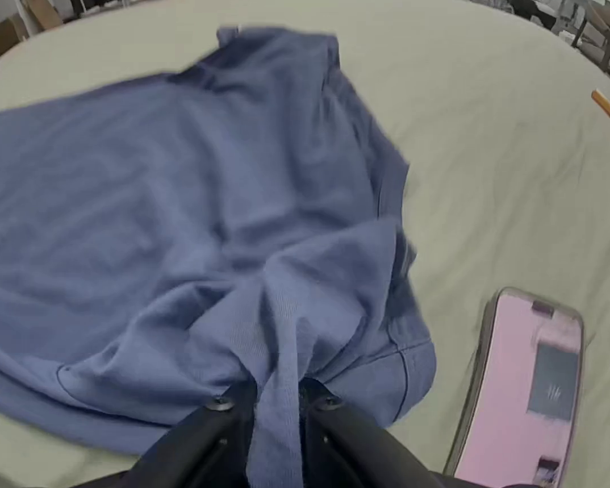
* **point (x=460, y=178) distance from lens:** 10.4 in.
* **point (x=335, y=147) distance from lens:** 9.9 in.
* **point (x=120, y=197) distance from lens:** 9.7 in.
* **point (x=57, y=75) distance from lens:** 17.7 in.
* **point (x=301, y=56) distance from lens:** 12.7 in.
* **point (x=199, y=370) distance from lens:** 4.8 in.
